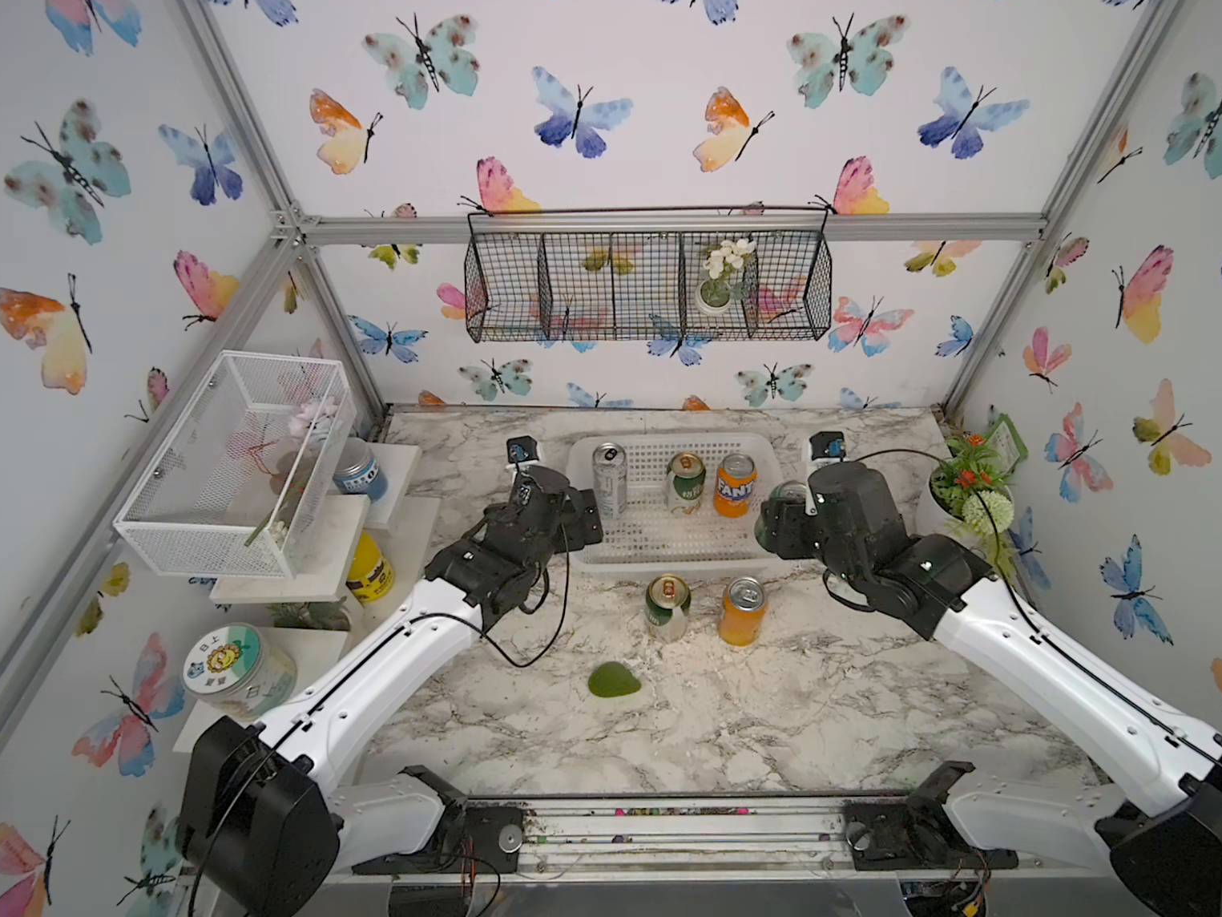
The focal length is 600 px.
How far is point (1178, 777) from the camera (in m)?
0.399
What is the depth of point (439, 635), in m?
0.506
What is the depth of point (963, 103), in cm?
84.2
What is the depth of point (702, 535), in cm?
104.6
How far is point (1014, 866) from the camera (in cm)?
73.0
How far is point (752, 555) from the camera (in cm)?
100.9
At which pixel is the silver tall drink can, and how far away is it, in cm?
(610, 459), 95.9 cm
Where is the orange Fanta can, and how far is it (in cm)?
(734, 491), 99.2 cm
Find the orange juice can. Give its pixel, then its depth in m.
(743, 599), 0.844 m
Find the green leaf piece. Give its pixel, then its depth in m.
(606, 680), 0.869 m
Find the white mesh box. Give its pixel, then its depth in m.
(264, 438), 0.925 m
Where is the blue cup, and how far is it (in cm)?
(357, 470), 83.4 cm
